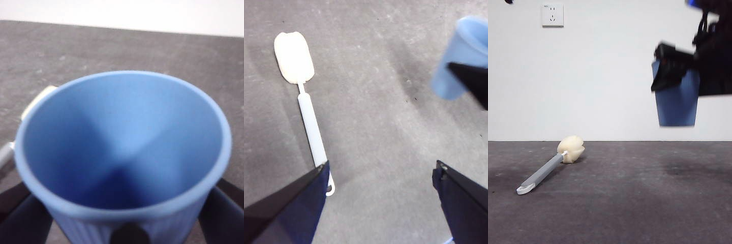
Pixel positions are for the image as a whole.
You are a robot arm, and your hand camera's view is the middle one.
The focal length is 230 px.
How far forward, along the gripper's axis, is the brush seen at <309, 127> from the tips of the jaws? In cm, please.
21.6 cm.

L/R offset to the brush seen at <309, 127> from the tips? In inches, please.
Maybe 4.4 in left.

